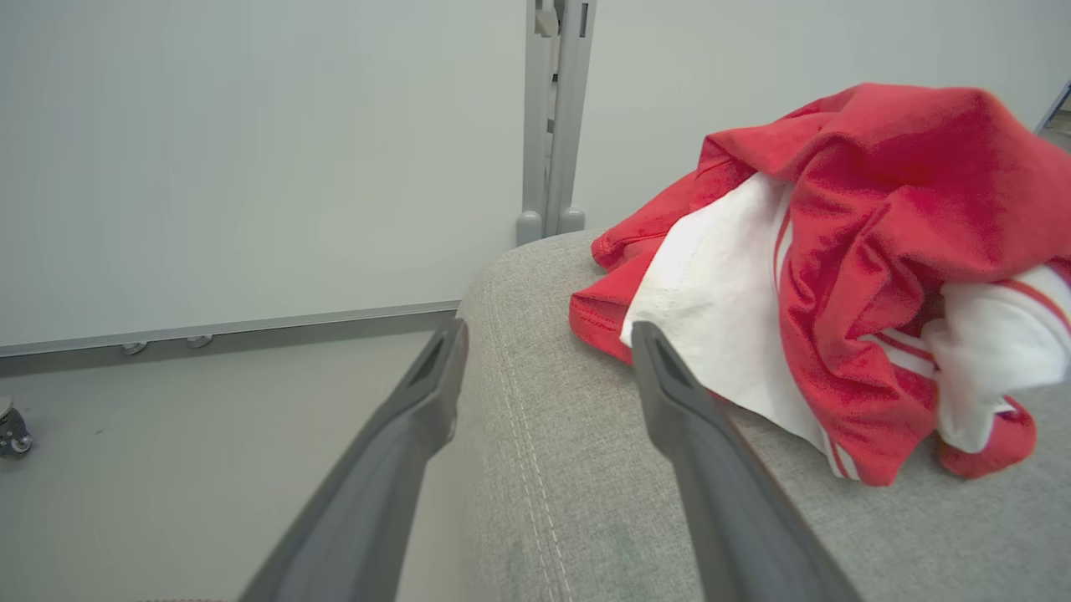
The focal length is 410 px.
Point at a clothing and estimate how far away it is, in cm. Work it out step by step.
Location: (913, 191)
Opposite edges: (773, 421), (948, 89)
Size in pixels = √((948 - 773)² + (421 - 89)²) = 375 px
True size ≈ 14.4 cm
Distance from the camera = focal length · true size / size in pixels = 410 · 14.4 / 375 = 15.7 cm
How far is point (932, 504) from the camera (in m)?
0.16
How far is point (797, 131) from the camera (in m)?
0.19
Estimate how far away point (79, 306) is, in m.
0.56
